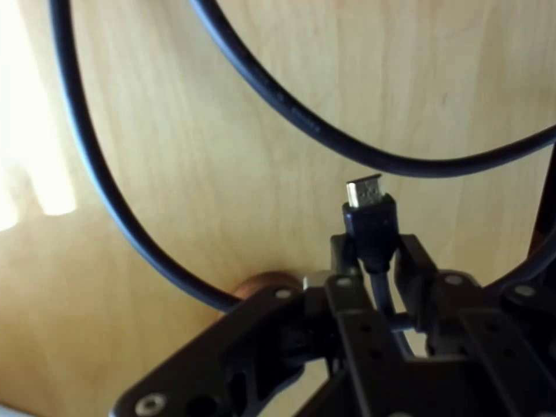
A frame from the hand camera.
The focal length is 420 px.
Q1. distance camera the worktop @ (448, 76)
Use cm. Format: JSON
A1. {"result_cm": 22.0}

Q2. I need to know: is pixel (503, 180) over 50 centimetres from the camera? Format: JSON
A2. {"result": false}

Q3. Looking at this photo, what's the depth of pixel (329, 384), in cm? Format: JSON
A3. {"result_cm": 9.0}

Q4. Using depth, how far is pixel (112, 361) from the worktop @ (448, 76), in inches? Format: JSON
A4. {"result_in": 9.8}

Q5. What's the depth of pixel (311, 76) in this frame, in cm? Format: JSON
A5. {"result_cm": 20.5}

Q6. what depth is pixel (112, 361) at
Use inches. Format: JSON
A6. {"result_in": 10.1}

